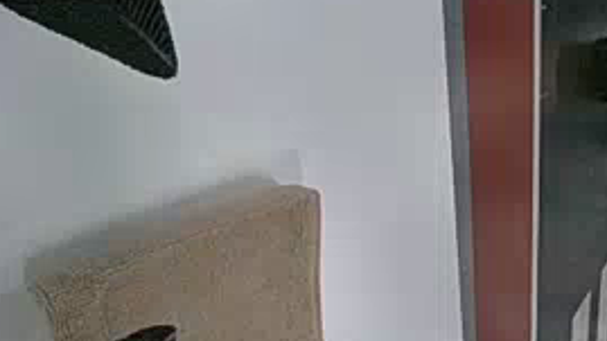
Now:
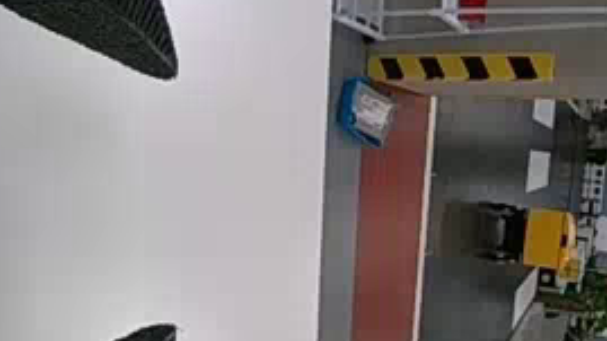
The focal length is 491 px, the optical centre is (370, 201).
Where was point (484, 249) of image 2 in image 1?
[605, 92]
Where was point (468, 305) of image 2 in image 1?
[590, 152]
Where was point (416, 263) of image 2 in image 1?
[531, 107]
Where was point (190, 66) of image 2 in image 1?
out of view
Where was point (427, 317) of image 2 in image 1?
[547, 163]
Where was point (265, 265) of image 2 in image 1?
out of view
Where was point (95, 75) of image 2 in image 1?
out of view
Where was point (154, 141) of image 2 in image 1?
out of view
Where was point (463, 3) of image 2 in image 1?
out of view
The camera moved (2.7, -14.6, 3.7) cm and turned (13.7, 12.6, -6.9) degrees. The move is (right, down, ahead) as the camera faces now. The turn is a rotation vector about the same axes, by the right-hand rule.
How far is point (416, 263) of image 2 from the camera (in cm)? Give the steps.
In image 1: (531, 107)
Lens distortion: small
Without the rotation = (531, 107) rotated by (-13.7, -12.6, 6.9) degrees = (419, 240)
Parallax in y = 240 - 263 = -23 px
Pixels from centre = 240 - 201 = 39 px
Depth = (focal length × move down - pixels from centre × move ahead) / parallax = (491 × (-14.6) - 39 × 3.7) / (-23) = (-7168.6 - 144.3) / (-23) = -7312.9 / (-23) = 318.0 cm
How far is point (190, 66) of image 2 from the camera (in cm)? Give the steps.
In image 1: out of view, so can't triangulate
Depth ≈ 33.8 cm
